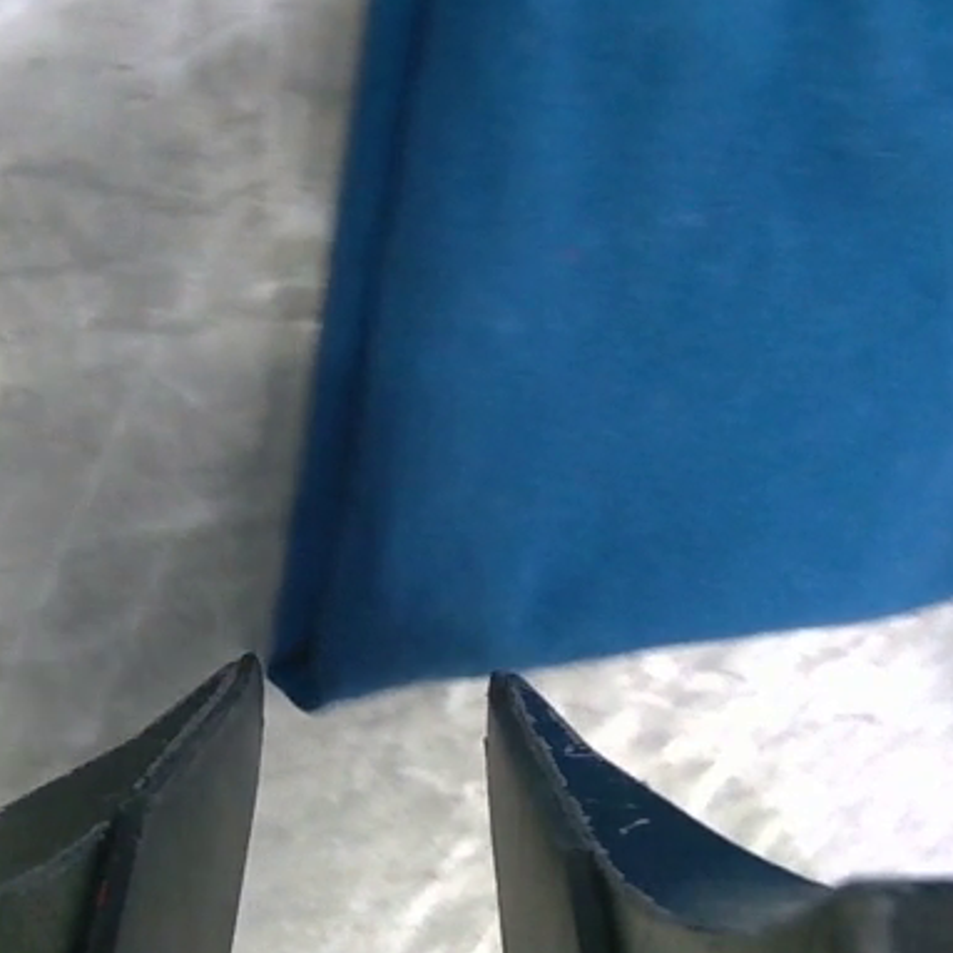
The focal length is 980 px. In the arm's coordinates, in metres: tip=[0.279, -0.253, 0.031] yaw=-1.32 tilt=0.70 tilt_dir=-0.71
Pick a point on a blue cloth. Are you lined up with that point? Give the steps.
Blue cloth: at (740, 274)
Spot straight below the gripper: (325, 645)
Error right in the picture ≈ 0.080 m
Error up in the picture ≈ 0.053 m
Picture right, in the arm's axes = (cos(yaw), sin(yaw)) = (cos(-1.32), sin(-1.32)) = (0.248, -0.969)
Picture up, in the arm's axes = (-sin(yaw), cos(yaw)) = (0.969, 0.248)
Move = error right · picture right + error up · picture up = 0.080 · (0.248, -0.969) + 0.053 · (0.969, 0.248) = (0.071, -0.064) m
New position = tip + move = (0.279, -0.253) + (0.071, -0.064) = (0.350, -0.317) m
Distance to move = √(0.071² + (-0.064)²) = 0.096 m
Lined up (within 0.02 m)? 0.096 ≥ 0.02, so no
